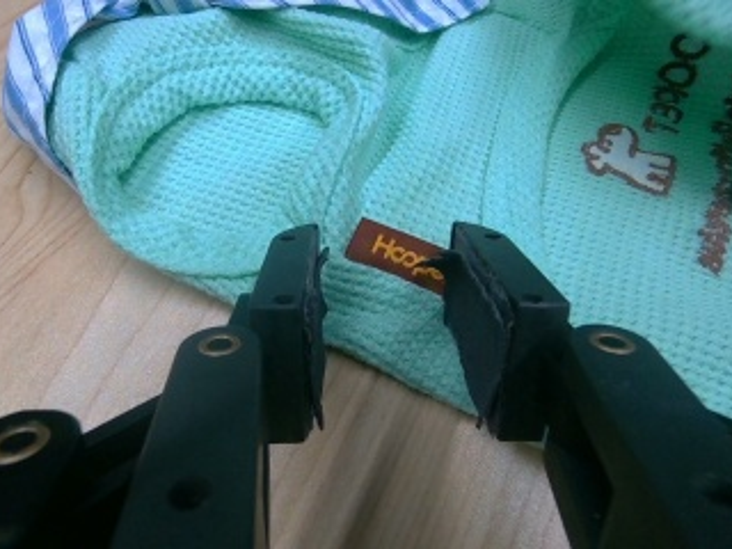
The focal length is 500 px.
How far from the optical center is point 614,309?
105 millimetres

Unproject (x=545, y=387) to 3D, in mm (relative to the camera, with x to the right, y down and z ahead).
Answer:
(27, 17, 75)

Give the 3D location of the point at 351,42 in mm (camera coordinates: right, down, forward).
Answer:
(-4, -58, 124)

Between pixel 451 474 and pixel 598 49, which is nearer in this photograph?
pixel 451 474

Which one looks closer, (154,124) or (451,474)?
(451,474)

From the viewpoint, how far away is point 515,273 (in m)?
0.08

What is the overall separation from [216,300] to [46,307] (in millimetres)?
39

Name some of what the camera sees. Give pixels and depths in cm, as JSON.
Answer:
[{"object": "brown label", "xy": [392, 255], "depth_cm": 10.2}]

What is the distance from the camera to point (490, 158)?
12.0 cm

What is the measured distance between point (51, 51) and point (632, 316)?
0.470 feet

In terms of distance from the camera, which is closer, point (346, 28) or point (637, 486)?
point (637, 486)

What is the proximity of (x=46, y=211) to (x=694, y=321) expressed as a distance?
6.07 inches

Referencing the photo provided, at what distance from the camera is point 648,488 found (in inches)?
1.95

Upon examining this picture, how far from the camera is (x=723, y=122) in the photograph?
5.46 inches

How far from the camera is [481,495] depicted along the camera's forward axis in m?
0.10

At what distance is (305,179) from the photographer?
10.9 cm

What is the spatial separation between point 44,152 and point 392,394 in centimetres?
9.7

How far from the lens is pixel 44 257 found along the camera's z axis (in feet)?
0.39
